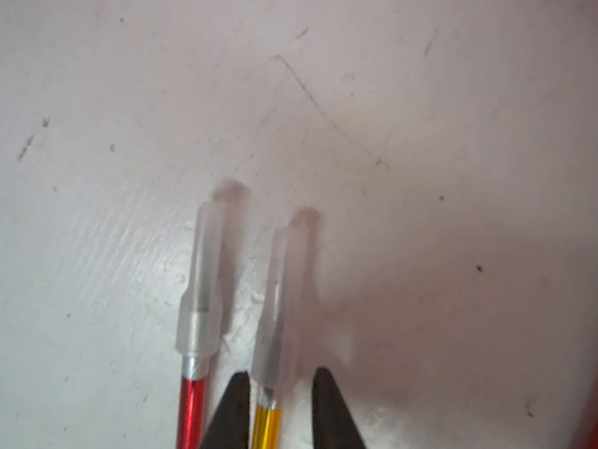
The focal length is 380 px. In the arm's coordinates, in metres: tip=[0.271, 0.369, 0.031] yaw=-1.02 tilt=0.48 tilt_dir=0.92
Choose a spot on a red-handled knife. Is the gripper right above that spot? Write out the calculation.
Red-handled knife: at (190, 417)
Where the gripper would land: (295, 362)
Gap right in the picture: about -0.032 m
Gap up in the picture: about -0.017 m
Picture right, in the arm's axes = (cos(yaw), sin(yaw)) = (cos(-1.02), sin(-1.02)) = (0.523, -0.852)
Picture up, in the arm's axes = (-sin(yaw), cos(yaw)) = (0.852, 0.523)
Move = gap right * picture right + gap up * picture up = -0.032 * (0.523, -0.852) + (-0.017) * (0.852, 0.523) = (-0.031, 0.018) m
New position = tip + move = (0.271, 0.369) + (-0.031, 0.018) = (0.240, 0.387) m
Length of the move = sqrt((-0.031)^2 + 0.018^2) = 0.036 m
Lined up (within 0.02 m)? 0.036 >= 0.02, so no
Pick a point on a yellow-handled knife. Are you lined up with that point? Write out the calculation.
Yellow-handled knife: at (264, 437)
Where the gripper would land: (295, 362)
Gap right in the picture: about -0.009 m
Gap up in the picture: about -0.020 m
Picture right, in the arm's axes = (cos(yaw), sin(yaw)) = (cos(-1.02), sin(-1.02)) = (0.523, -0.852)
Picture up, in the arm's axes = (-sin(yaw), cos(yaw)) = (0.852, 0.523)
Move = gap right * picture right + gap up * picture up = -0.009 * (0.523, -0.852) + (-0.020) * (0.852, 0.523) = (-0.022, -0.003) m
New position = tip + move = (0.271, 0.369) + (-0.022, -0.003) = (0.249, 0.366) m
Length of the move = sqrt((-0.022)^2 + (-0.003)^2) = 0.022 m
Lined up (within 0.02 m)? 0.022 >= 0.02, so no
